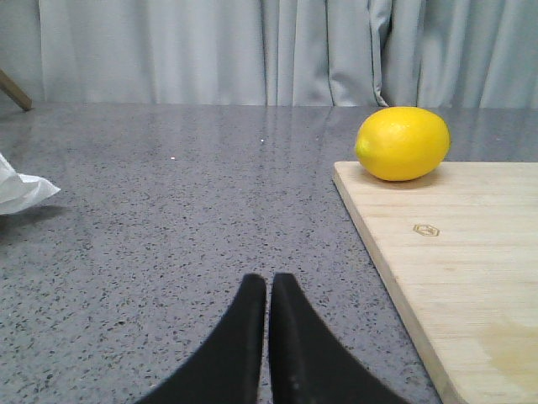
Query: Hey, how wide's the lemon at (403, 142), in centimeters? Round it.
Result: roughly 8 cm
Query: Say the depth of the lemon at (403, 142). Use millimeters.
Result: roughly 335 mm
